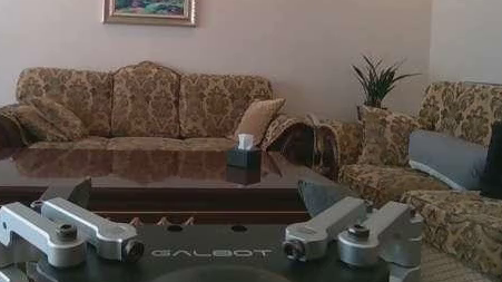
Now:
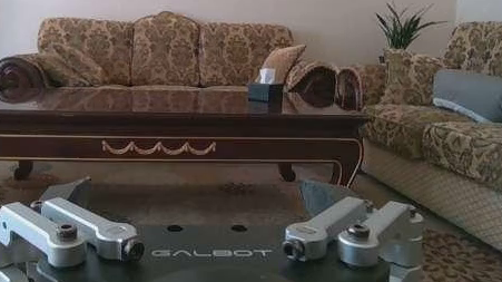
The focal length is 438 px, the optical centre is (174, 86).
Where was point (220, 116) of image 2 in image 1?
[198, 191]
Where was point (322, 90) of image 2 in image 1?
[301, 145]
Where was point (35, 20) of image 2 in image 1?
[14, 69]
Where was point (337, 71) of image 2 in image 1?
[316, 127]
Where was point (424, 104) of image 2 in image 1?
[400, 165]
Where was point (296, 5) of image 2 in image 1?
[275, 55]
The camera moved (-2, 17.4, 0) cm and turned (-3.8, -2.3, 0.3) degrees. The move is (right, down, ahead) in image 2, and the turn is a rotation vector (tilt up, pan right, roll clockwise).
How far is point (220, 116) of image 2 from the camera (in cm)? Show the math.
Same point in image 1: (198, 191)
Lens distortion: small
Corrected for the turn = (198, 191) rotated by (3.8, 2.3, -0.3) degrees = (216, 161)
Disparity in y = 161 - 116 = 45 px
Pixels from centre = 161 - 86 = 75 px
Depth = (focal length * move down - pixels from centre * move ahead) / disparity = (438 * 17.4 - 75 * 0) / 45 = (7621.2 - 0) / 45 = 7621.2 / 45 = 169.4 cm
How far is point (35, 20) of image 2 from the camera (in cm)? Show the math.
Same point in image 1: (14, 69)
Lens distortion: small
Corrected for the turn = (14, 69) rotated by (3.8, 2.3, -0.3) degrees = (33, 41)
Disparity in y = 41 - 20 = 21 px
Pixels from centre = 41 - 86 = -45 px
Depth = (focal length * move down - pixels from centre * move ahead) / disparity = (438 * 17.4 - (-45) * 0) / 21 = (7621.2 - 0) / 21 = 7621.2 / 21 = 362.9 cm
